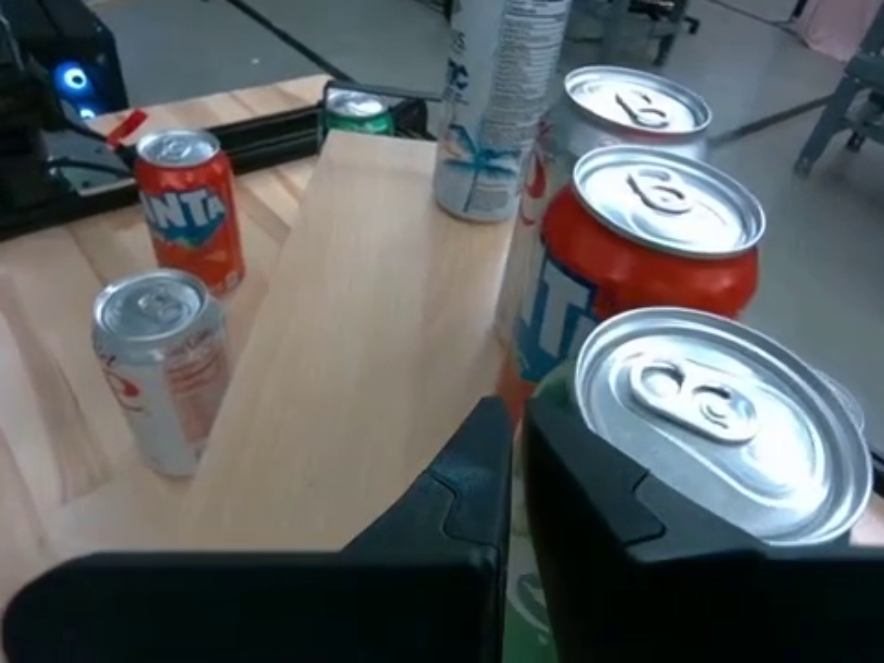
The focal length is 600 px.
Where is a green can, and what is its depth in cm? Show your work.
Position in the image: (354, 109)
Endpoints: (324, 109), (390, 114)
Size in pixels = sqrt((390 - 324)**2 + (114 - 109)**2) = 66 px
Physical size ~ 5.4 cm
Depth = focal length * physical size / size in pixels = 600 * 5.4 / 66 = 49.1 cm
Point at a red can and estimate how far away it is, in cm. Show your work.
Position in the image: (183, 164)
Endpoints: (148, 219), (234, 208)
Size in pixels = sqrt((234 - 148)**2 + (219 - 208)**2) = 87 px
Physical size ~ 5.9 cm
Depth = focal length * physical size / size in pixels = 600 * 5.9 / 87 = 40.7 cm
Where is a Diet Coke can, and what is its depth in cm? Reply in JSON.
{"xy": [162, 352], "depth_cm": 29.7}
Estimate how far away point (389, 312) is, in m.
0.29
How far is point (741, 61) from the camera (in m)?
3.75
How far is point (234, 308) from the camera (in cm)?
48.0
